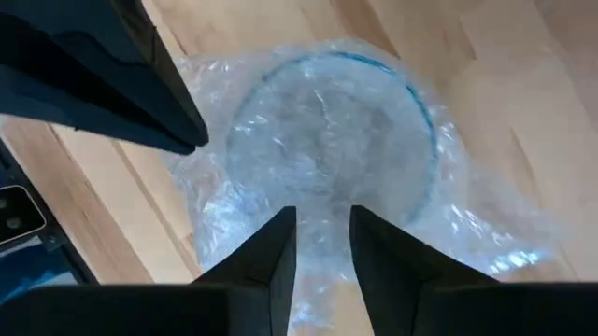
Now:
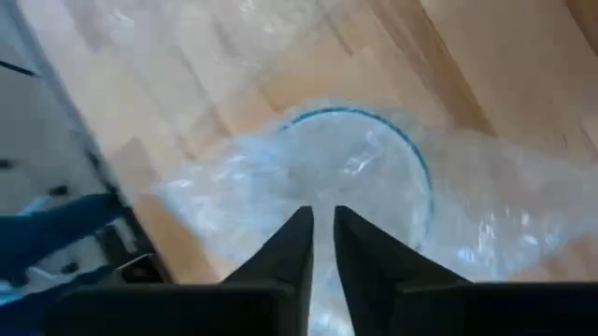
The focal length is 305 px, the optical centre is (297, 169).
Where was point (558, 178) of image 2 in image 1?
[446, 80]
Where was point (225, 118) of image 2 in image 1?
hidden
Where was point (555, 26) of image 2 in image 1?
out of view
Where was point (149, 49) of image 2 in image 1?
out of view
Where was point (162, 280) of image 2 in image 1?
[34, 212]
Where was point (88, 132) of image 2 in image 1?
out of view
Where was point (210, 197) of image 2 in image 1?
hidden
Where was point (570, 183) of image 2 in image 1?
[456, 85]
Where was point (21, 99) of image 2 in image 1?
out of view
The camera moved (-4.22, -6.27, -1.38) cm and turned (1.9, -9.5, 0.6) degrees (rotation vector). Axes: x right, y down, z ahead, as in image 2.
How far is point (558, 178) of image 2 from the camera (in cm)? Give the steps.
In image 1: (446, 80)
Lens distortion: small
Corrected for the turn = (446, 80) rotated by (-1.9, 9.5, -0.6) degrees = (512, 80)
Shift in y = 80 - 178 = -98 px
Pixels from centre = 80 - 169 = -89 px
Depth = (focal length · move down - pixels from centre · move ahead) / shift = (305 · (-6.27) - (-89) · (-1.38)) / (-98) = (-1912.35 - 122.82) / (-98) = -2035.17 / (-98) = 20.8 cm
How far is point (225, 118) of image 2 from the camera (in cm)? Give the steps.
In image 1: hidden, so can't triangulate
Depth by eye ≈ 27.0 cm
